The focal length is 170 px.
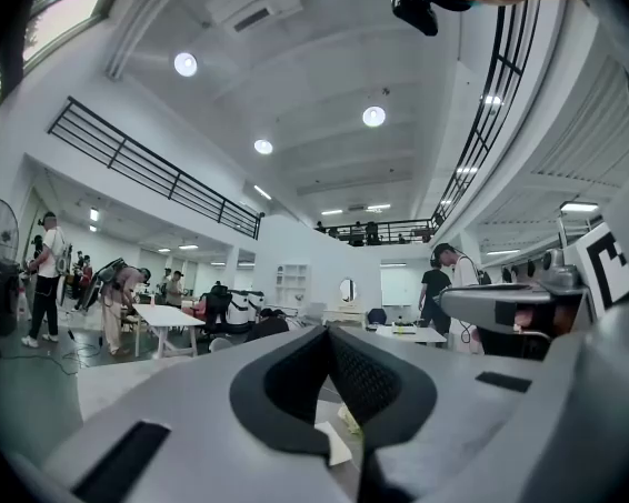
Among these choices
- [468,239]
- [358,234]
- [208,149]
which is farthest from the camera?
[358,234]

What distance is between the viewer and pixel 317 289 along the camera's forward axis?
14.256 feet

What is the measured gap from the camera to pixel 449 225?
325.8 centimetres

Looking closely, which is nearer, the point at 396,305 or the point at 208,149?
the point at 208,149

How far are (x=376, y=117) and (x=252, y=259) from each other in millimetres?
5452

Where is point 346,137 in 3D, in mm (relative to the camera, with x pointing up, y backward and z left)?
(3487, -4399, -926)

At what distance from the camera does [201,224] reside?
370.9 centimetres

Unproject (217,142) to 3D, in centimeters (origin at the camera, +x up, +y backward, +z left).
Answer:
(293.3, -374.3, 270.2)

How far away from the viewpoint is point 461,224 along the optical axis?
272.9cm

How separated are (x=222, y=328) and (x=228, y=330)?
559 mm

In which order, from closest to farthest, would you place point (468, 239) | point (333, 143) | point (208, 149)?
1. point (468, 239)
2. point (208, 149)
3. point (333, 143)

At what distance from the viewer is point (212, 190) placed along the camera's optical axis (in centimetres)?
393.3

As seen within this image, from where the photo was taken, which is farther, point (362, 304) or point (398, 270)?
point (398, 270)

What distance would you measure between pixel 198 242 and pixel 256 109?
12.960ft

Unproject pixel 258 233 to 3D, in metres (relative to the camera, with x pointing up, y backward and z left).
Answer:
(0.575, -5.357, 1.844)

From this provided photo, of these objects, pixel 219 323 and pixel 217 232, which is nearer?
pixel 219 323

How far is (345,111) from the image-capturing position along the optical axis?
3.638 m

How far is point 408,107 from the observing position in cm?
314.0

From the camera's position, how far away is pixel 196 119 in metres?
3.018

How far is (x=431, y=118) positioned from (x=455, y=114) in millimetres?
734

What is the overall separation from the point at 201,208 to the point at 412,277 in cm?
666.6

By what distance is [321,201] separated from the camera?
7.299 meters

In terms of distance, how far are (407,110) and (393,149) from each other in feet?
4.460
